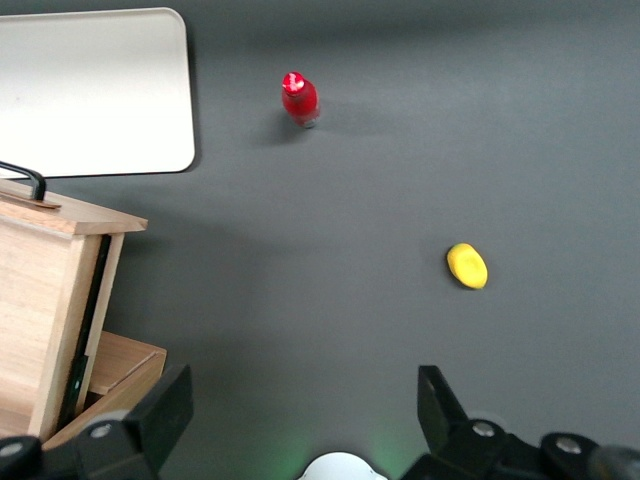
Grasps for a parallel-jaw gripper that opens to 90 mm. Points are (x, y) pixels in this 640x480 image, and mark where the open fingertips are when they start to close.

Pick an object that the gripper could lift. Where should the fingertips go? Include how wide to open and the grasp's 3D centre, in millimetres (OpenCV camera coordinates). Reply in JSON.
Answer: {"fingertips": [[441, 274], [484, 251]], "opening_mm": 85, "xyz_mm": [244, 40, 678]}

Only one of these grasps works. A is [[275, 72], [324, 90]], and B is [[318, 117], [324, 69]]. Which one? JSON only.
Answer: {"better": "A", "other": "misses"}

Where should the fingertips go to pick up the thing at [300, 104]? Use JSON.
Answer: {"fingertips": [[283, 113], [304, 63]]}

